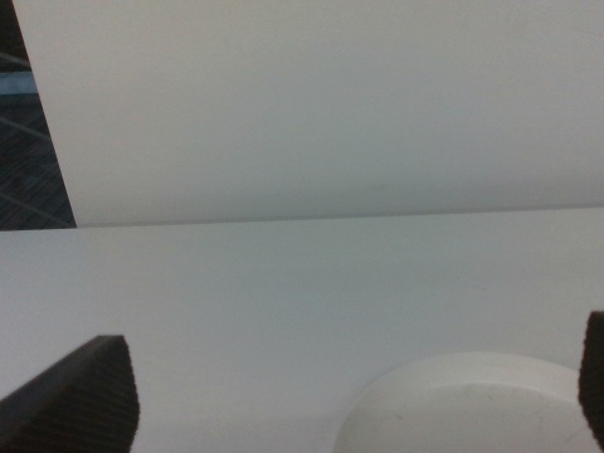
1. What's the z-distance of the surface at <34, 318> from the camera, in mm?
459 mm
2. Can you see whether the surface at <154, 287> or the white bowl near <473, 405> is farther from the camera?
the surface at <154, 287>
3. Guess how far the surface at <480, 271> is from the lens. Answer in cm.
48.2 cm
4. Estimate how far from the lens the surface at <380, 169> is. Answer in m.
0.605 m
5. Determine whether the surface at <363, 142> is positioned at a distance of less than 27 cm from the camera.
no
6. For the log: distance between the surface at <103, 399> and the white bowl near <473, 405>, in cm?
28.5 cm
